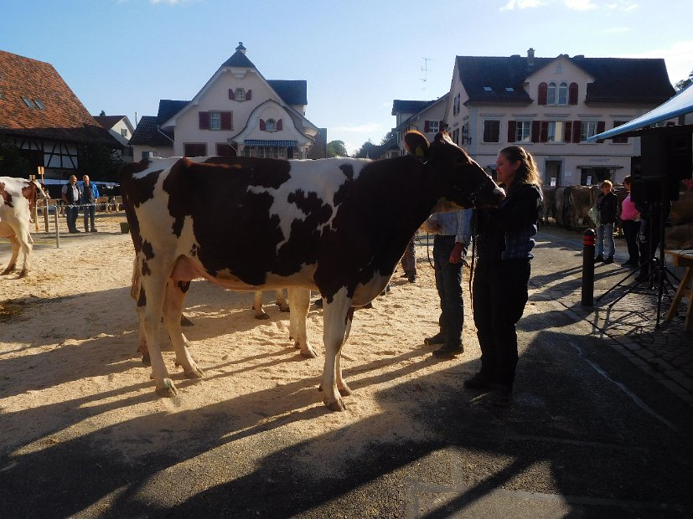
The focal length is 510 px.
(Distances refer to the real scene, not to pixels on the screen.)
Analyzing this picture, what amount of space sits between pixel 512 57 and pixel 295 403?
150 feet

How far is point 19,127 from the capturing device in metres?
35.2

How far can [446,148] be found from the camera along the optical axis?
4.27 metres

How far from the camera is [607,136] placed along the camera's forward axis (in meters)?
10.1

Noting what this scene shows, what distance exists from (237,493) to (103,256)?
37.3 feet

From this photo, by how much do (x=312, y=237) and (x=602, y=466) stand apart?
2.71 meters

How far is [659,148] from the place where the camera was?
7156mm

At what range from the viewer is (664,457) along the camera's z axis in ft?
11.7

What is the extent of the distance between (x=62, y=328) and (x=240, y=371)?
2.94 m

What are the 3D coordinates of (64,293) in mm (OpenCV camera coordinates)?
(-4769, 575, 8656)

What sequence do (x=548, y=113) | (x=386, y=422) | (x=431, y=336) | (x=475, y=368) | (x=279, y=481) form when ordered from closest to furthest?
(x=279, y=481) → (x=386, y=422) → (x=475, y=368) → (x=431, y=336) → (x=548, y=113)

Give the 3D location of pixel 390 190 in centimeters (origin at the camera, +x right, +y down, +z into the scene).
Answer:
(38, -59, 436)

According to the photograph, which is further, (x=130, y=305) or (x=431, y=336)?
(x=130, y=305)

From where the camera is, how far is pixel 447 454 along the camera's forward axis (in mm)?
3588

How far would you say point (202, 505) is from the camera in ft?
9.78

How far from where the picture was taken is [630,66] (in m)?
43.2

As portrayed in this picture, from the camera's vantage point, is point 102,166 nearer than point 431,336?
No

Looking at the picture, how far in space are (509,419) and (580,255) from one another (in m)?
11.6

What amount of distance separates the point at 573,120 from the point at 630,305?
35809mm

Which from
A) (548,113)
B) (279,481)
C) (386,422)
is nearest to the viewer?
(279,481)

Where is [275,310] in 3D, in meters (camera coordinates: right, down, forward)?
(-1.09, 0.77, 7.79)

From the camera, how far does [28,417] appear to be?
13.4ft

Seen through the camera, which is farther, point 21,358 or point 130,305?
point 130,305
